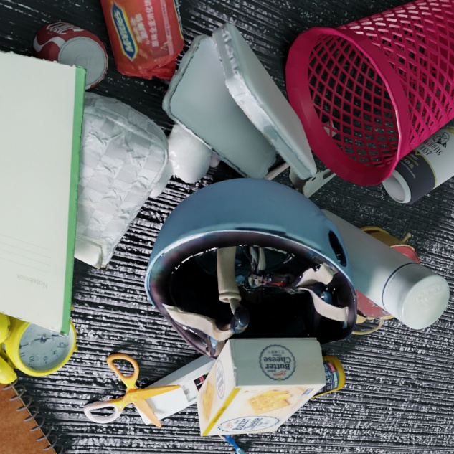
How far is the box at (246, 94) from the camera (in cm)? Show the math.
Opposite edges: (203, 35), (304, 180)
True size across the view ≈ 19.3 cm
Size in the image = √((304 - 203)² + (180 - 35)²) = 177 px
Focal length ≈ 660 px
Depth = focal length × true size / size in the image = 660 × 19.3 / 177 = 72.0 cm
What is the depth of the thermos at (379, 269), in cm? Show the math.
Opposite edges: (323, 212), (449, 293)
True size across the view ≈ 18.2 cm
Size in the image = √((449 - 323)² + (293 - 212)²) = 150 px
Depth = focal length × true size / size in the image = 660 × 18.2 / 150 = 80.1 cm
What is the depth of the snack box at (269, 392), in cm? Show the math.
Opposite edges: (202, 385), (325, 385)
True size across the view ≈ 14.8 cm
Size in the image = 325 - 202 = 123 px
Depth = focal length × true size / size in the image = 660 × 14.8 / 123 = 79.4 cm
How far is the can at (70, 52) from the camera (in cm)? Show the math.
Opposite edges: (38, 30), (106, 73)
True size across the view ≈ 7.5 cm
Size in the image = √((106 - 38)² + (73 - 30)²) = 80 px
Depth = focal length × true size / size in the image = 660 × 7.5 / 80 = 61.9 cm
